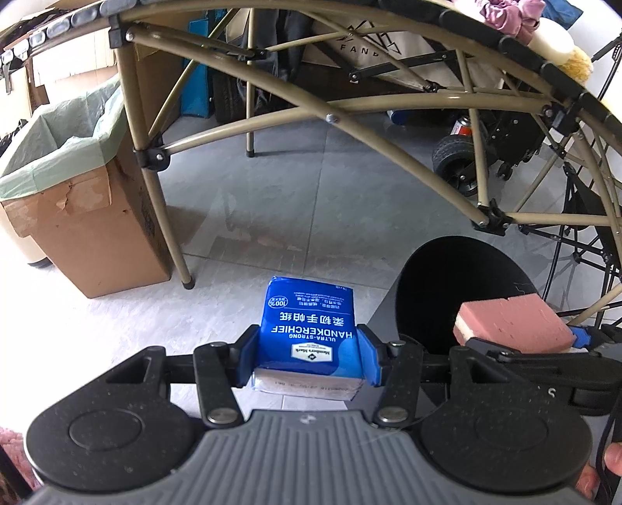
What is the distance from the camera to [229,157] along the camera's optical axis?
76.1 cm

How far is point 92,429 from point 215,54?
0.244 meters

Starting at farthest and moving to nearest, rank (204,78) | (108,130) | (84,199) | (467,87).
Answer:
(204,78) → (467,87) → (84,199) → (108,130)

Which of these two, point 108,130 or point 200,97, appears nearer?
point 108,130

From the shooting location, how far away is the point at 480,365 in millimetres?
79

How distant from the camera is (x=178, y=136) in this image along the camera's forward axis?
807 millimetres

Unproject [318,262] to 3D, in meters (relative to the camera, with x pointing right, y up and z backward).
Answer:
(0.019, -0.005, -0.603)

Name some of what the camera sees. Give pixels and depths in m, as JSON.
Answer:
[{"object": "table leg", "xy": [156, 202], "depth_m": 0.340}, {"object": "green bag", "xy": [71, 164], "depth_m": 0.248}, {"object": "blue handkerchief tissue pack", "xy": [309, 323], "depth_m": 0.142}, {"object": "sponge", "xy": [513, 323], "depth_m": 0.185}]

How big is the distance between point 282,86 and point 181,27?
0.735m

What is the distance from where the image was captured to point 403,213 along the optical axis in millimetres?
714

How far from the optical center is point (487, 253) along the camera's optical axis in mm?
313

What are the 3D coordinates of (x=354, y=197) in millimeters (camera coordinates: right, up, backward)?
(115, 158, -723)

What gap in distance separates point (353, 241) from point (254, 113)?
41.6 centimetres

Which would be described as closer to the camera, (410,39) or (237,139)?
(410,39)

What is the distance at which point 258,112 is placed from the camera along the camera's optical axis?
0.684 metres

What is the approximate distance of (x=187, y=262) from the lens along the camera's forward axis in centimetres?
56.5

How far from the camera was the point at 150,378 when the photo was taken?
0.070 metres

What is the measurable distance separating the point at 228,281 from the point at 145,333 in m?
0.195
